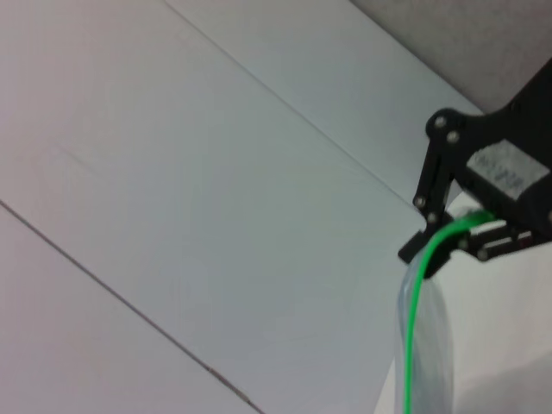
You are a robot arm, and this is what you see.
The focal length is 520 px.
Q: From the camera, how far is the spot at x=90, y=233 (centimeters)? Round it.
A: Roughly 49 cm.
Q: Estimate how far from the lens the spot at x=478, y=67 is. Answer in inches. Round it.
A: Roughly 31 in.
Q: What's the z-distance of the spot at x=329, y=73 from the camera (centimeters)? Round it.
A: Roughly 75 cm.
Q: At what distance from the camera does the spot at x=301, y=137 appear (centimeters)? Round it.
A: Roughly 68 cm.
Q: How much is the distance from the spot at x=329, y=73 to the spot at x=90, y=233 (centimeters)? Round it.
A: Roughly 42 cm.
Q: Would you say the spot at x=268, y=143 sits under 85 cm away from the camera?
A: Yes.
